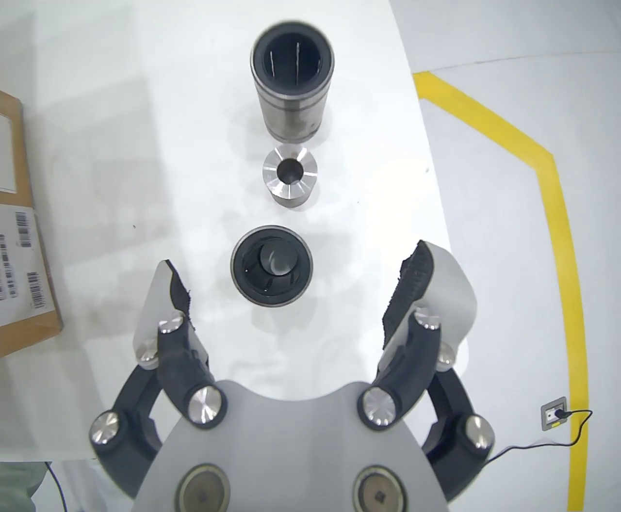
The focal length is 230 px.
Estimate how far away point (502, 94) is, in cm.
76.3
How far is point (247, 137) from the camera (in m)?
0.20
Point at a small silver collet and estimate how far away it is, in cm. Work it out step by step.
Position in the image: (290, 176)
Opposite edges: (267, 188), (315, 161)
Apparent size = √((315 - 267)² + (188 - 161)²) = 55 px
Actual size ≈ 3.8 cm
Distance from the camera = focal length × actual size / apparent size = 230 × 3.8 / 55 = 15.9 cm
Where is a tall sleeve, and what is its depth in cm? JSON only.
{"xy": [292, 93], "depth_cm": 13.4}
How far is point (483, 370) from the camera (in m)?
0.79
